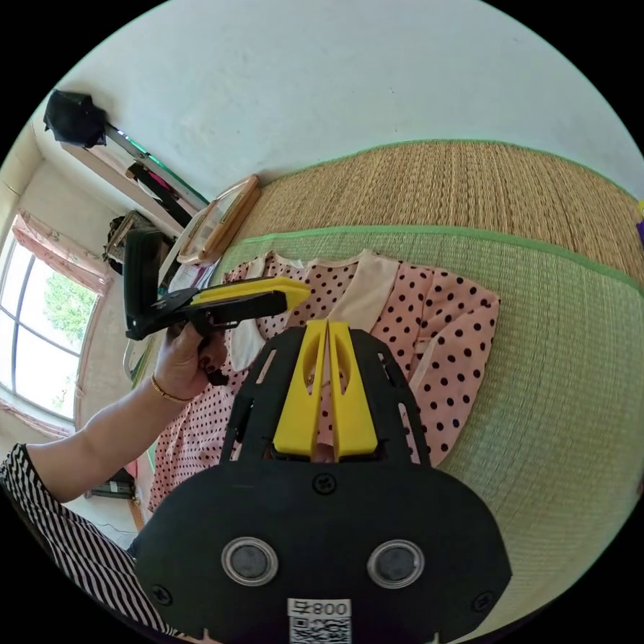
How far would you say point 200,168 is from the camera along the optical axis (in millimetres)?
680

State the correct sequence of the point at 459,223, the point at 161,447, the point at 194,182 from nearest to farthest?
the point at 459,223 → the point at 161,447 → the point at 194,182

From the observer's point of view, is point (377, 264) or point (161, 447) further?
point (161, 447)

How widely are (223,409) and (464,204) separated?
1.710ft

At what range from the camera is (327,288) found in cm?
29.2

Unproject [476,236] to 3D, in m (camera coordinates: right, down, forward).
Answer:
(0.198, -0.111, 0.202)

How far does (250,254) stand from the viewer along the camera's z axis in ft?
1.598

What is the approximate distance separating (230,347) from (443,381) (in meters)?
0.348

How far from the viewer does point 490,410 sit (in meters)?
0.141

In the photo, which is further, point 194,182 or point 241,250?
point 194,182

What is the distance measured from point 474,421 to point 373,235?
11.02 inches

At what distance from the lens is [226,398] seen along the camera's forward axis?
32.4 cm

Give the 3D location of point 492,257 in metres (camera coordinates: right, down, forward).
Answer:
(0.204, -0.079, 0.184)

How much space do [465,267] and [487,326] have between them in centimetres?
8.2

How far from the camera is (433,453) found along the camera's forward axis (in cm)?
14.6

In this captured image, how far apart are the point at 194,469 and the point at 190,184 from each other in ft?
4.078

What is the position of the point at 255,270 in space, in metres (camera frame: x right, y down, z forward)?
(-0.144, -0.112, 0.417)

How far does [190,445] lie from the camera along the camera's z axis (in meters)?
0.336

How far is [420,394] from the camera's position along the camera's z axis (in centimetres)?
17.2

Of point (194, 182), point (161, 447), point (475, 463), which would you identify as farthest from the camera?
point (194, 182)

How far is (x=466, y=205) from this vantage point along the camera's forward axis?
0.221 meters

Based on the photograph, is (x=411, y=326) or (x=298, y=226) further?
(x=298, y=226)

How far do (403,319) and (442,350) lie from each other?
0.056 meters
